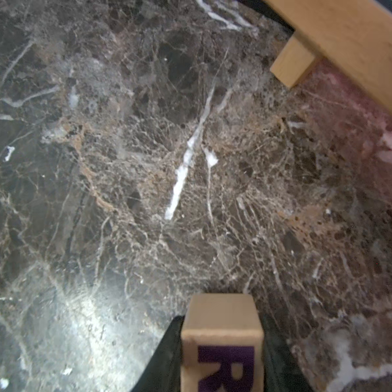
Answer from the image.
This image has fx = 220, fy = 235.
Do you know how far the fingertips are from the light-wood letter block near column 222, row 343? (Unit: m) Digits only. 0.018
